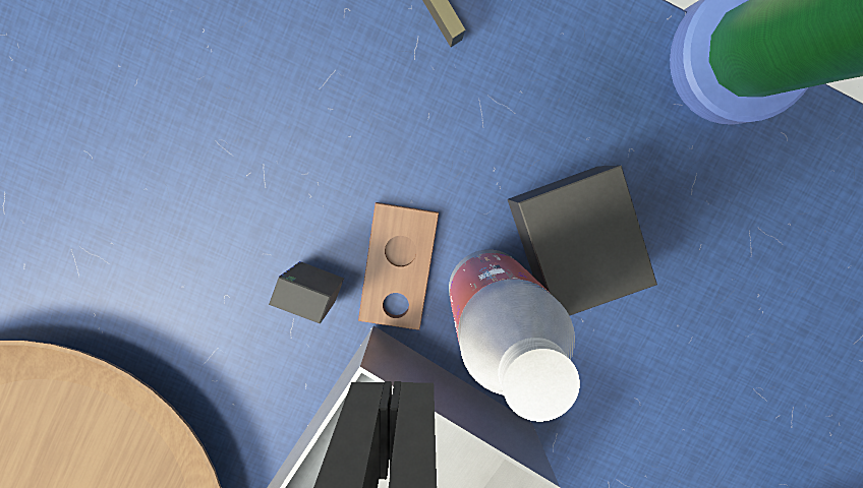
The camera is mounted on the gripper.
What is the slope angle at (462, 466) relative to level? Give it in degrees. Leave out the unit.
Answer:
0
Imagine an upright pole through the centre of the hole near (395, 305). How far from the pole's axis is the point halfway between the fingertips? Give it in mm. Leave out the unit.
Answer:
20
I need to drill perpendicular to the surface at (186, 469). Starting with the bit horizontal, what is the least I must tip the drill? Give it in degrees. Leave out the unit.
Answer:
69
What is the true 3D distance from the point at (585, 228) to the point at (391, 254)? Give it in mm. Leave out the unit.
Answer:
131
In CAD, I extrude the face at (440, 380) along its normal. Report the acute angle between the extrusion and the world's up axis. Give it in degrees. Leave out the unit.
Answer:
90
